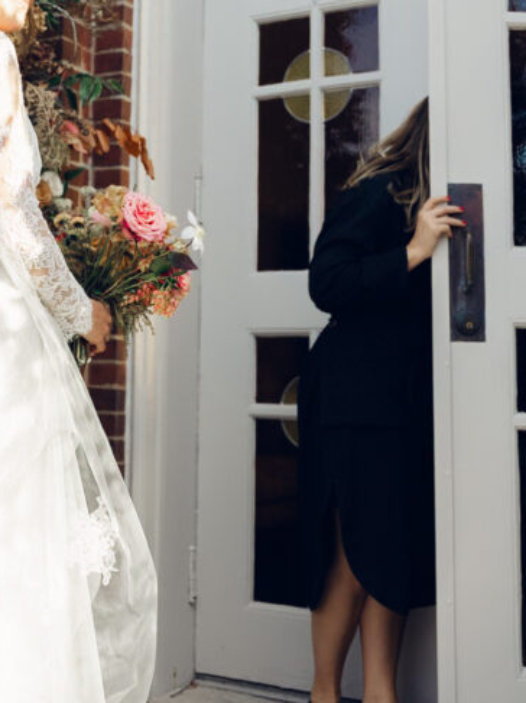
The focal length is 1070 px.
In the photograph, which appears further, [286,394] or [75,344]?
[286,394]

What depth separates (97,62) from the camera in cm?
382

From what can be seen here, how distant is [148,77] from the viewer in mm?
3825

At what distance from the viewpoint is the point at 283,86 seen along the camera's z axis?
3948mm

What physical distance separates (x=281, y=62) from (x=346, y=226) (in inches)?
36.7

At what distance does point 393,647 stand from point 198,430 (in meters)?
1.07

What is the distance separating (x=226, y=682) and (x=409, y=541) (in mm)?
1015

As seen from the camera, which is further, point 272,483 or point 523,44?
point 272,483

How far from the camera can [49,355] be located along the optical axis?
2313mm

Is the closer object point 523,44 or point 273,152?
point 523,44

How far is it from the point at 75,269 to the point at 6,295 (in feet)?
2.68

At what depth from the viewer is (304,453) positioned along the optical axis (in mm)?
3519

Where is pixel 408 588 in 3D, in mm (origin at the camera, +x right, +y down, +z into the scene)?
(433, 707, 3362)

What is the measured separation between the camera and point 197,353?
403cm

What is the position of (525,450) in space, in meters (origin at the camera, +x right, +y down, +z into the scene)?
(0.76, 0.28, 3.24)

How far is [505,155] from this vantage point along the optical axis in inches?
127

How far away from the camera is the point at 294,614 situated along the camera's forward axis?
3.86m

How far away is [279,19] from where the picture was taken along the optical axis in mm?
3985

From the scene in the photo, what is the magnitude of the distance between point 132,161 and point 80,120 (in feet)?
0.86

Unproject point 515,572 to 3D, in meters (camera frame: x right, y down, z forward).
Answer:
(0.71, 0.62, 3.19)

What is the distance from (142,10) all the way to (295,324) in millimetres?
1279
